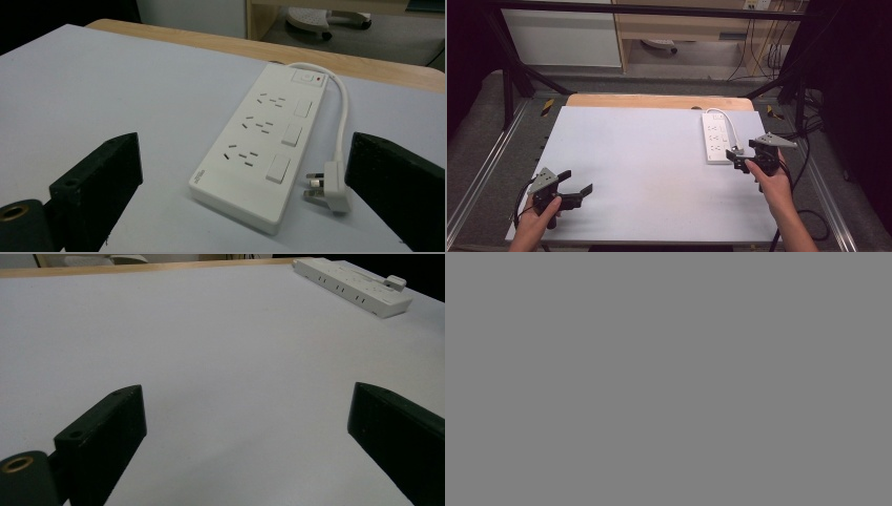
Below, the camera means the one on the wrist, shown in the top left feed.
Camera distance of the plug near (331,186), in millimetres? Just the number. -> 184
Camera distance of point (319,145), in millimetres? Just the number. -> 252
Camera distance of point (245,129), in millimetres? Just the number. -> 246
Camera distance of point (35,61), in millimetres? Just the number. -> 466
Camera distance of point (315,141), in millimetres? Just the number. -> 256
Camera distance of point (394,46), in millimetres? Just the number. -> 1526
